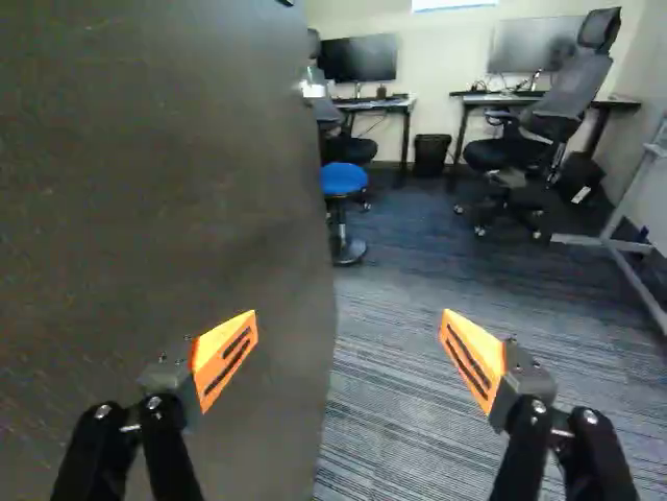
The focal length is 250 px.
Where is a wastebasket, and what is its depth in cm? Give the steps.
Position in the image: (431, 154)
Endpoints: (414, 155), (446, 156)
Size in the image = √((446 - 414)² + (156 - 155)²) = 32 px
Real size ≈ 32.5 cm
Distance = focal length × real size / size in the image = 250 × 32.5 / 32 = 253.9 cm
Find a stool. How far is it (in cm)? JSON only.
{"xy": [344, 180], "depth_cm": 134.8}
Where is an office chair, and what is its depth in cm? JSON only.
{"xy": [559, 100], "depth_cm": 145.2}
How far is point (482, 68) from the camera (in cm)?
221.9
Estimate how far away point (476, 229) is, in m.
1.826
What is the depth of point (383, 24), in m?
2.277
